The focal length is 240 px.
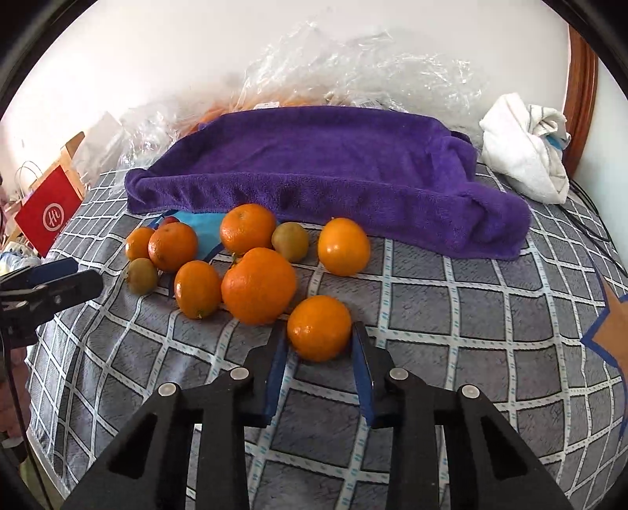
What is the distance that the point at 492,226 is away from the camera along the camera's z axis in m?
0.135

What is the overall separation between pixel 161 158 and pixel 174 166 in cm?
2.1

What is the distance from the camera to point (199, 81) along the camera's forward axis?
14.81 inches

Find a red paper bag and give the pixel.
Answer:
(47, 214)

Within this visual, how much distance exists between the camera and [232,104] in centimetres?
36.3

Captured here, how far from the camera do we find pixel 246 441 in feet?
0.286

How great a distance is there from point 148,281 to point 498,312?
0.785ft

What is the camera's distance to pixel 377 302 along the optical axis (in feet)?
0.440

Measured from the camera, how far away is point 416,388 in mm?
65

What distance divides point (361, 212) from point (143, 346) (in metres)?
0.175

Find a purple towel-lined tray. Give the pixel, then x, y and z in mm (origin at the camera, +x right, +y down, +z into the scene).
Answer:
(333, 164), at (15, -104, 230)

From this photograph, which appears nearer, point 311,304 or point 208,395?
point 208,395

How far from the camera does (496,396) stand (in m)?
0.090

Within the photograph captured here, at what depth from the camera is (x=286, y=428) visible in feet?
0.302

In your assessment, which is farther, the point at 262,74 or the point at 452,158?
the point at 262,74

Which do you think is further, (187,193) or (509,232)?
(187,193)

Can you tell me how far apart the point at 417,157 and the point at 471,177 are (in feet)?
0.251

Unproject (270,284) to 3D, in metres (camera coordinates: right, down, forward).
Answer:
(-0.023, 0.008, 0.114)

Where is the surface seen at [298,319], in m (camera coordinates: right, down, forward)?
(-0.009, 0.023, 0.104)
